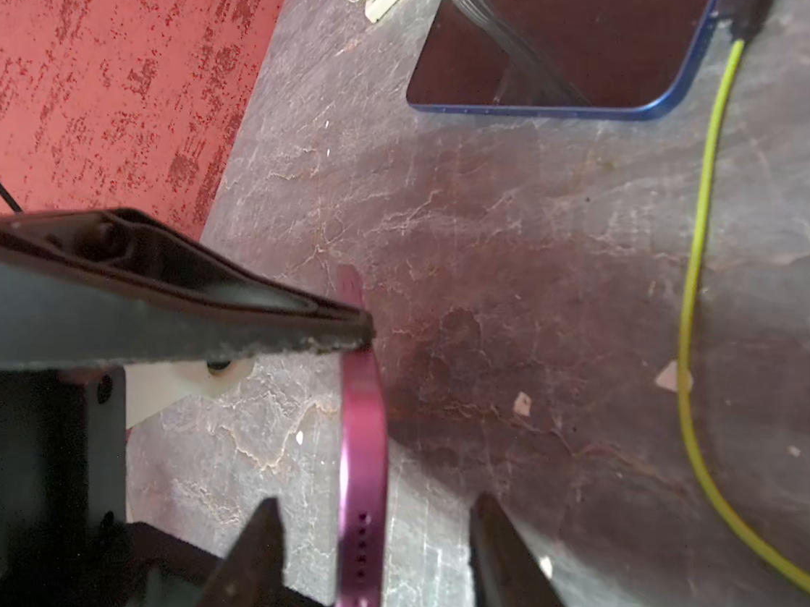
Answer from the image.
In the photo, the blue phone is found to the right of the gripper.
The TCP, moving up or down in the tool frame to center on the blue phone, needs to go 83 mm up.
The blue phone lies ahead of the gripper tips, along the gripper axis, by 145 mm.
